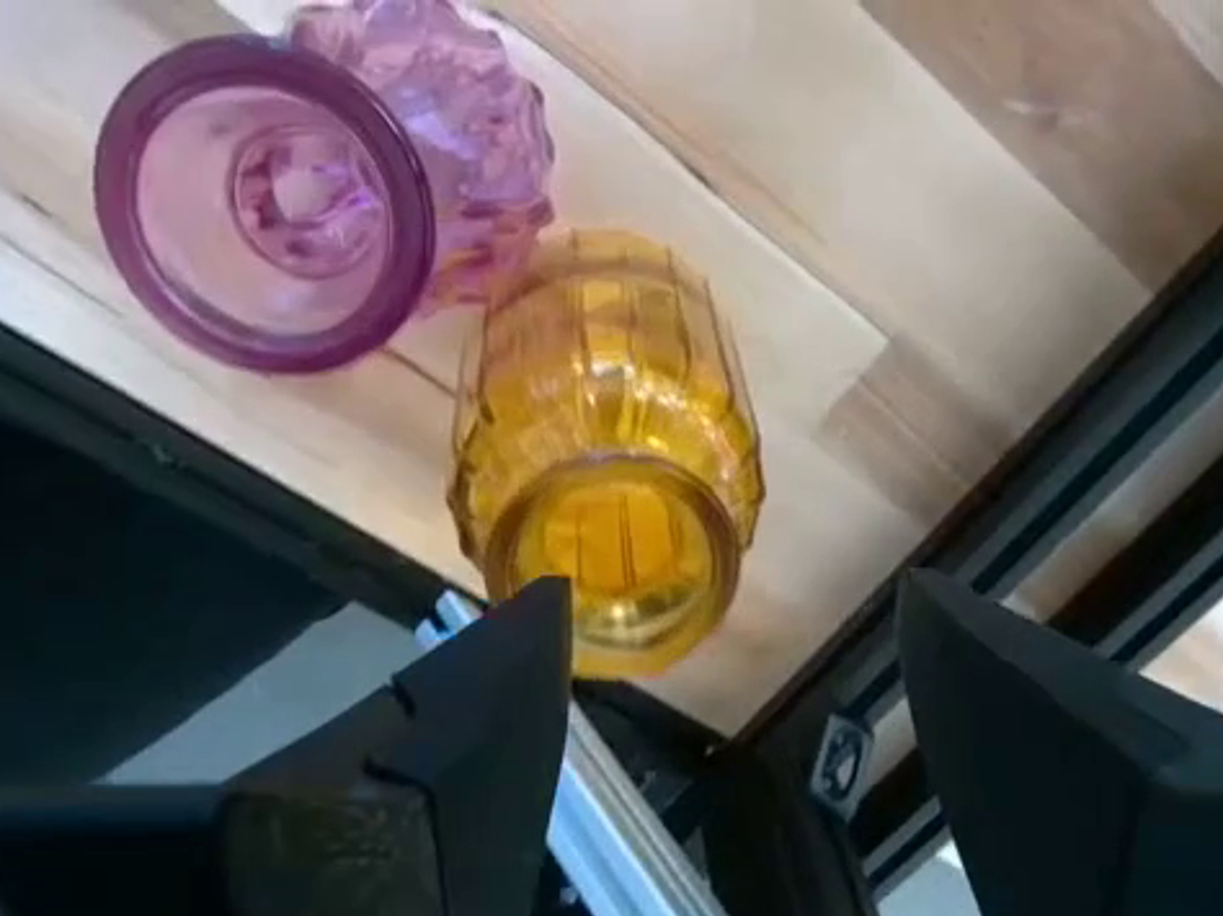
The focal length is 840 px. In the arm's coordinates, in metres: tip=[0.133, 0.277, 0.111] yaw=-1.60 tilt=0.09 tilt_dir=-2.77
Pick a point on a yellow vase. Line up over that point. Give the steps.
Yellow vase: pixel (602, 442)
Going straight down, the gripper lands at: (726, 532)
Offset right in the picture: about -0.018 m
Offset up in the picture: about 0.014 m
Picture right, in the arm's axes = (cos(yaw), sin(yaw)) = (cos(-1.60), sin(-1.60)) = (-0.029, -1.000)
Picture up, in the arm's axes = (-sin(yaw), cos(yaw)) = (1.000, -0.029)
Move = offset right * picture right + offset up * picture up = -0.018 * (-0.029, -1.000) + 0.014 * (1.000, -0.029) = (0.015, 0.018) m
New position = tip + move = (0.133, 0.277) + (0.015, 0.018) = (0.148, 0.295) m
Length of the move = sqrt(0.015^2 + 0.018^2) = 0.023 m
Already lined up (within 0.02 m)? 0.023 >= 0.02, so no
